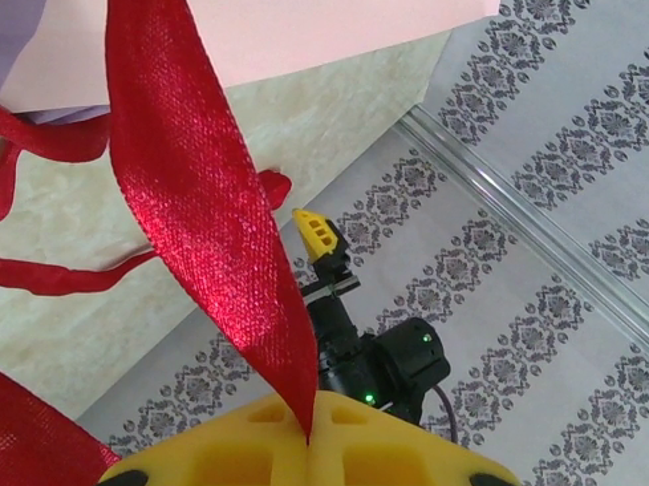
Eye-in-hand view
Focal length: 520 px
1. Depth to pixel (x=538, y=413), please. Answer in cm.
69.0 cm
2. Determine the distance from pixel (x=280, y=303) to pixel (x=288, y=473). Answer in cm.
2.2 cm
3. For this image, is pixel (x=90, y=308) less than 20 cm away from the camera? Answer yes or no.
no
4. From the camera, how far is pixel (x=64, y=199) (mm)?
260 mm
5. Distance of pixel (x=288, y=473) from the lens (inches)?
2.6 in
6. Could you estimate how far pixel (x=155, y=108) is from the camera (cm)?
6.9 cm
